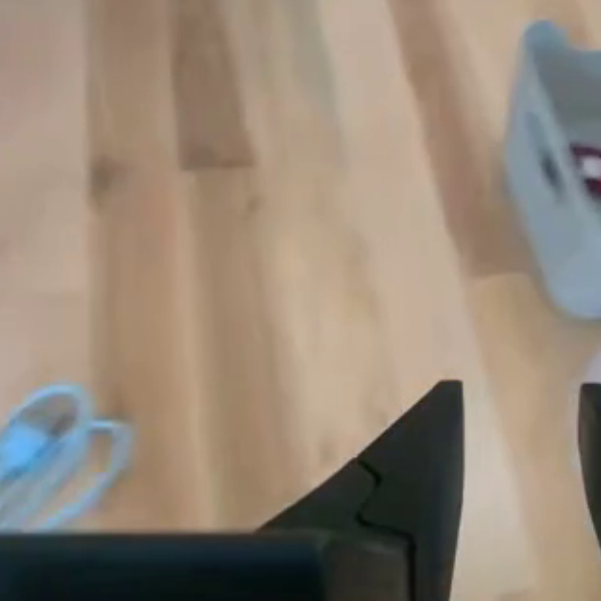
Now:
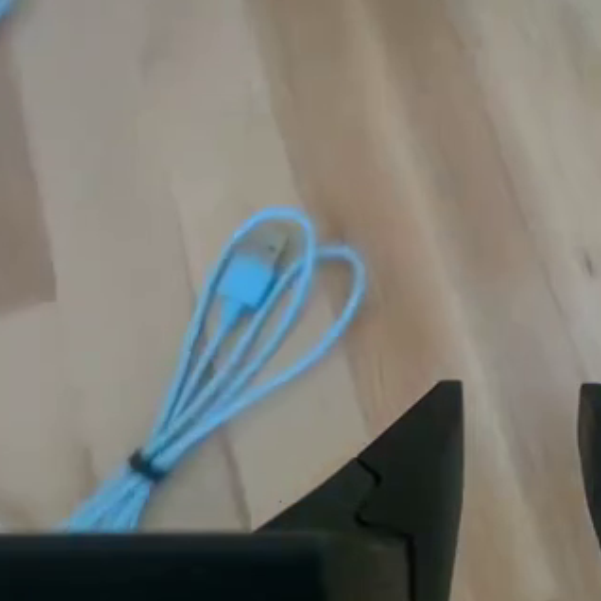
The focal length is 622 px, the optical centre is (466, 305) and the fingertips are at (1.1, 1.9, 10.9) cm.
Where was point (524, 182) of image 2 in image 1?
[285, 373]
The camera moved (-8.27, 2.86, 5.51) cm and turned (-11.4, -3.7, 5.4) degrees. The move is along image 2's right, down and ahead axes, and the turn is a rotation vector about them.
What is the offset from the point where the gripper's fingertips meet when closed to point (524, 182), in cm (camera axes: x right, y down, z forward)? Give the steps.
In image 1: (285, 373)
Lens distortion: small
With the camera's turn undone = (285, 373) rotated by (11.4, 3.7, -5.4) degrees = (330, 263)
Shift in x = 330 - 524 = -194 px
Pixels from centre = 330 - 466 = -136 px
Depth = (focal length * move right - pixels from centre * move ahead) / shift = (622 * (-8.27) - (-136) * 5.51) / (-194) = (-5143.94 - (-749.36)) / (-194) = -4394.58 / (-194) = 22.7 cm
Right of the camera = (x - centre x) * depth / focal length = (524 - 466) * 22.7 / 622 = 2.1 cm
Down from the camera = (y - centre y) * depth / focal length = (182 - 305) * 22.7 / 622 = -4.5 cm
From the fingertips = (right, down, depth) - fingertips = (2.1, -4.5, 22.7) - (1.1, 1.9, 10.9) = (1.0, -6.4, 11.8) cm
Between the fingers? no
